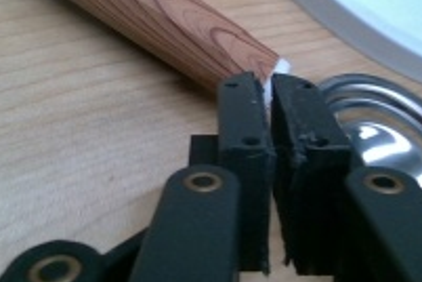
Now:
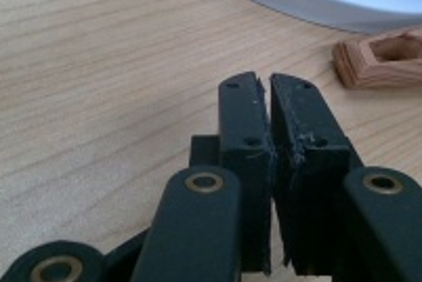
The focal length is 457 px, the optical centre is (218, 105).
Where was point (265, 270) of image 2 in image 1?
on the gripper
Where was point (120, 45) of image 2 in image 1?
hidden
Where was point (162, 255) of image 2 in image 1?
on the gripper
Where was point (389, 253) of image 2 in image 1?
on the gripper
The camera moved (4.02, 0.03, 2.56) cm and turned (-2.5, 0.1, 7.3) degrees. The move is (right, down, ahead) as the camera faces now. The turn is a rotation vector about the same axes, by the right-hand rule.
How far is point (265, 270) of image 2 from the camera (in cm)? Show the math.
Same point in image 1: it moves with the camera, so can't triangulate
Depth ≈ 7.8 cm
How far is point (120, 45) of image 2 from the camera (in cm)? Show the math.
Same point in image 1: hidden, so can't triangulate
Depth ≈ 12.5 cm
